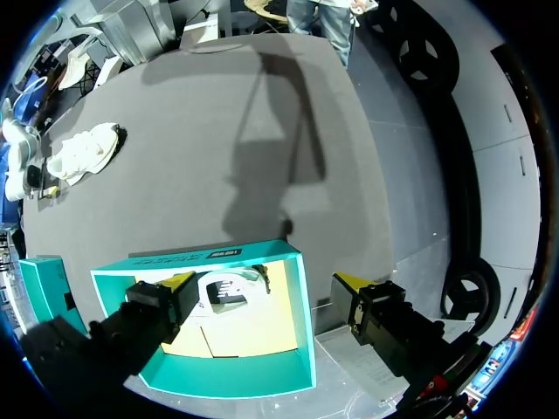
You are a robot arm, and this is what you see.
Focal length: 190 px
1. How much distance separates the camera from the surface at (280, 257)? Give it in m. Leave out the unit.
0.230
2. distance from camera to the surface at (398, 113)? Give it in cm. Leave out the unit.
131.5
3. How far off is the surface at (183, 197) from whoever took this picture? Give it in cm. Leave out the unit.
35.5
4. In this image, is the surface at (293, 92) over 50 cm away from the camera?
no
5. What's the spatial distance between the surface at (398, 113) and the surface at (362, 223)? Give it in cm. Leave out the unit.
167.9
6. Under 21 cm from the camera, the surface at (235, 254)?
no
